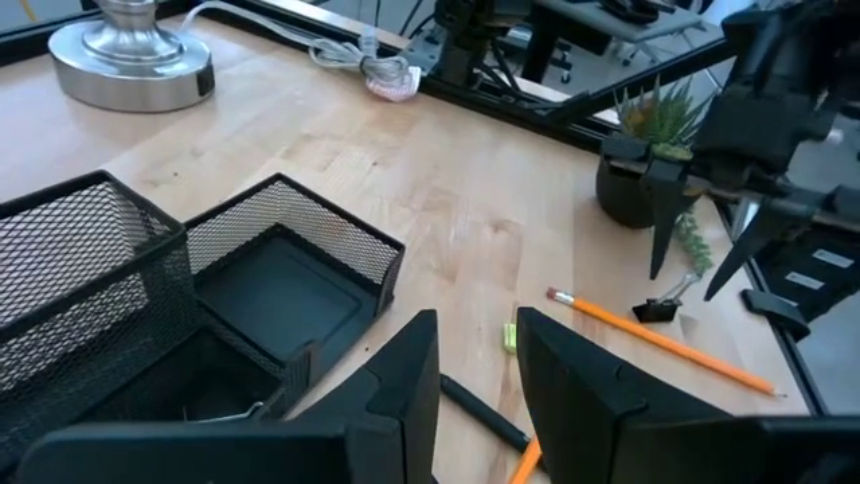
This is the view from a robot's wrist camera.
Q: Is the gripper more to the left than the organizer near 290,274 is? (yes/no)
A: no
Q: What forward advance puts the fingertips level with the organizer near 290,274?
A: around 16.9 centimetres
